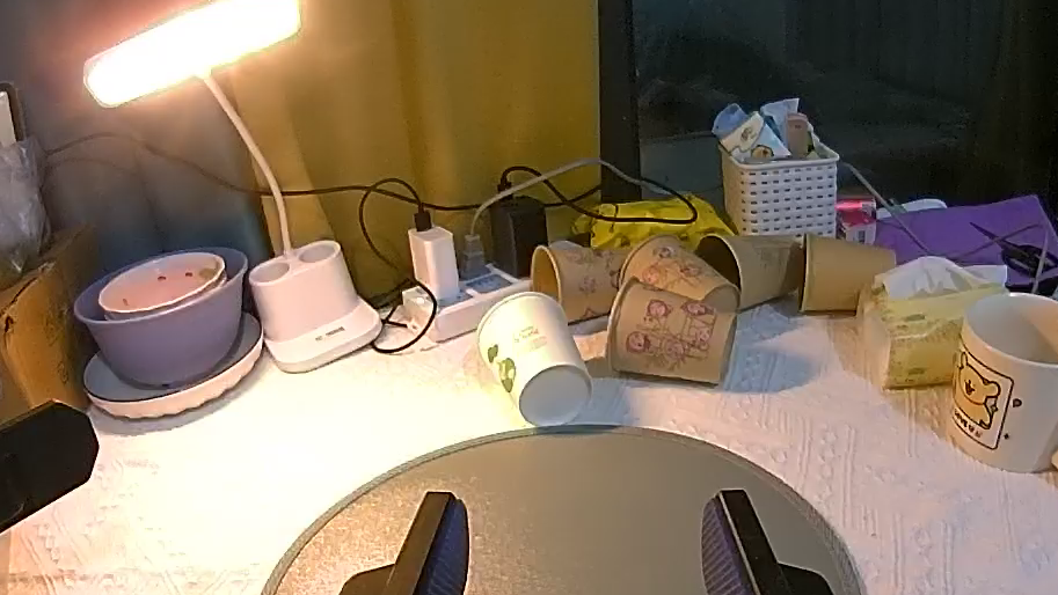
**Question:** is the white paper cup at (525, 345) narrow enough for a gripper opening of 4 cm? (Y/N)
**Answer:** N

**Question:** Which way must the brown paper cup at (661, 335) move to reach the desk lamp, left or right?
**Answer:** left

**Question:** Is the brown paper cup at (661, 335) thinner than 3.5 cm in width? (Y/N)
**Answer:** N

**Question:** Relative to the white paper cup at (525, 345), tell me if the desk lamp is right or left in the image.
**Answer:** left

